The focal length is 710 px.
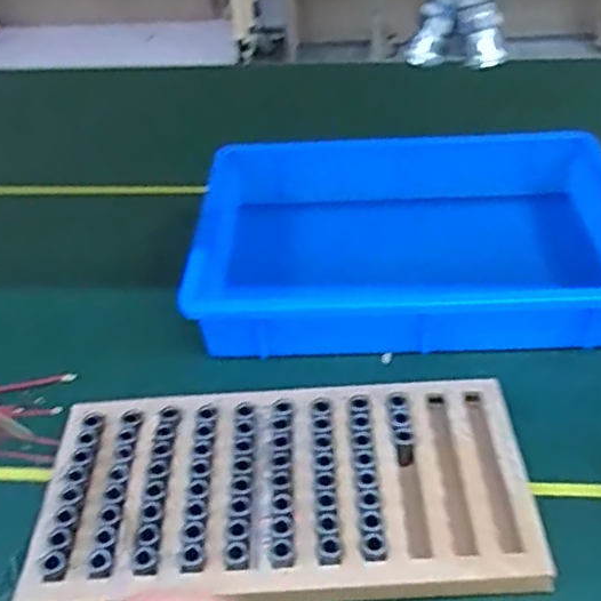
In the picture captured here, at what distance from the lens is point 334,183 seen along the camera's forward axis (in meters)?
0.82

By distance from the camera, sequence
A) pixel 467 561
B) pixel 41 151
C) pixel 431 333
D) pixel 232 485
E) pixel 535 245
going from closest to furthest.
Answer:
1. pixel 467 561
2. pixel 232 485
3. pixel 431 333
4. pixel 535 245
5. pixel 41 151

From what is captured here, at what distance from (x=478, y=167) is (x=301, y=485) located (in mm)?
458

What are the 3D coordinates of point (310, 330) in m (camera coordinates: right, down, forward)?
(0.009, 0.027, 0.638)

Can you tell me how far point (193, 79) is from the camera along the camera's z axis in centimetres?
114.1

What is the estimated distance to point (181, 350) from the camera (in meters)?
0.67

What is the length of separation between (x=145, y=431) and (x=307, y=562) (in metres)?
0.17

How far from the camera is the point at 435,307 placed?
0.61 m

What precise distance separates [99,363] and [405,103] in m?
0.75

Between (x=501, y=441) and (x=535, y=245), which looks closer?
(x=501, y=441)

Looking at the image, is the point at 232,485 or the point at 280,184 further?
the point at 280,184

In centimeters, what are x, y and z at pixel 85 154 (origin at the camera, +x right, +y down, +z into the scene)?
(-35.5, -24.0, 116.9)

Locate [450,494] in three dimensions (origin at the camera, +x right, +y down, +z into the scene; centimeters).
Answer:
(11.0, 14.1, 51.8)

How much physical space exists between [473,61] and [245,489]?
33.8cm

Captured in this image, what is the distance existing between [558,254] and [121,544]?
21.43 inches

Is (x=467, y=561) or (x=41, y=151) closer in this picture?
(x=467, y=561)

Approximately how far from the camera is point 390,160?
2.685ft

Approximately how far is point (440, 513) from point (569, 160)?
18.30 inches

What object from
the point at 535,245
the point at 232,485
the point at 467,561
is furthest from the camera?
the point at 535,245

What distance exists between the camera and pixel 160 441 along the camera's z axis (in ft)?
1.85

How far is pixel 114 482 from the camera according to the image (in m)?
0.54

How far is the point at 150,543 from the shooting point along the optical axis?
49.9cm

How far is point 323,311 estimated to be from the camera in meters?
0.62
